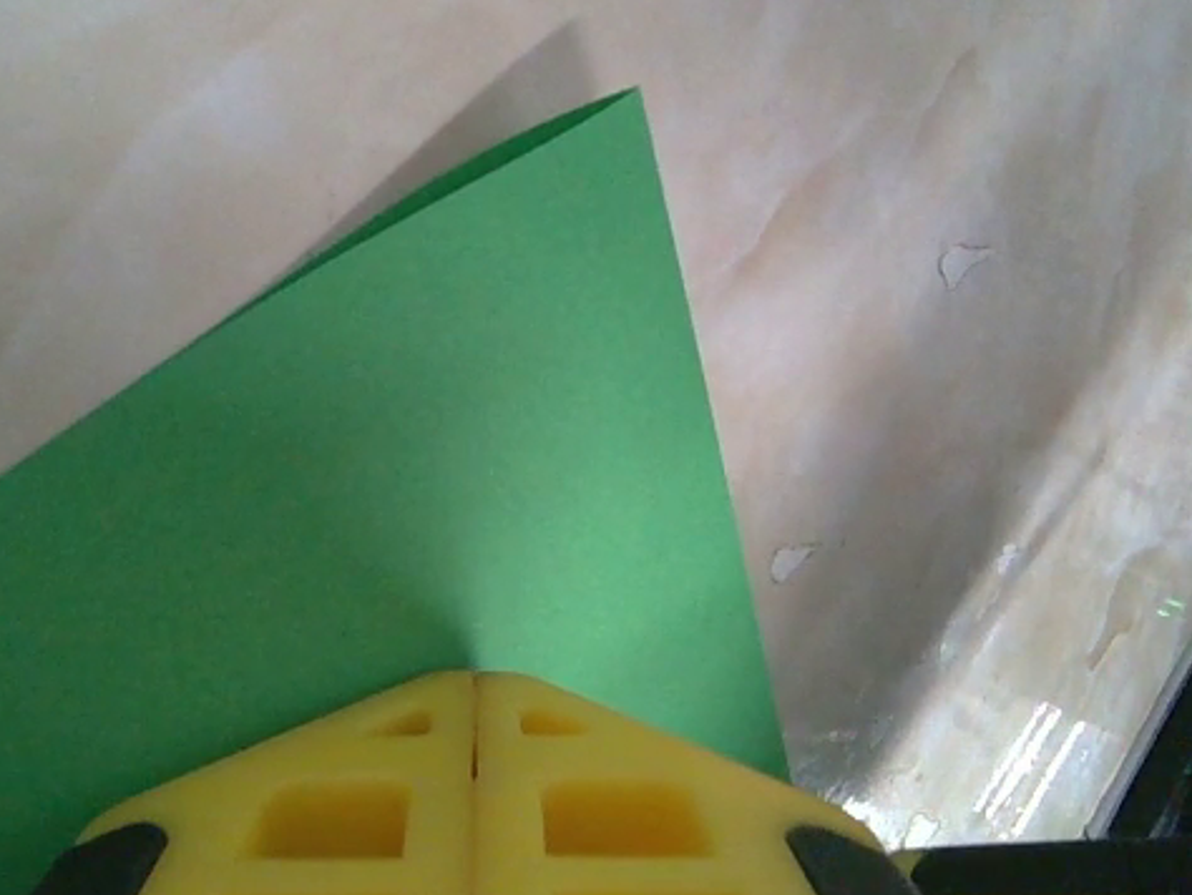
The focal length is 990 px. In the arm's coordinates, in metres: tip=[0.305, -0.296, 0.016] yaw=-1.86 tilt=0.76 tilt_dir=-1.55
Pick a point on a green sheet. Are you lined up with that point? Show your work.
Green sheet: at (436, 456)
Spot straight below the gripper: (462, 715)
Error right in the image ~ -0.005 m
Error up in the image ~ 0.029 m
Image right, in the arm's axes = (cos(yaw), sin(yaw)) = (cos(-1.86), sin(-1.86)) = (-0.285, -0.958)
Image up, in the arm's axes = (-sin(yaw), cos(yaw)) = (0.958, -0.285)
Move = error right * image right + error up * image up = -0.005 * (-0.285, -0.958) + 0.029 * (0.958, -0.285) = (0.029, -0.003) m
New position = tip + move = (0.305, -0.296) + (0.029, -0.003) = (0.334, -0.299) m
Distance to move = sqrt(0.029**2 + (-0.003)**2) = 0.029 m
Lined up (within 0.02 m)? 0.029 >= 0.02, so no
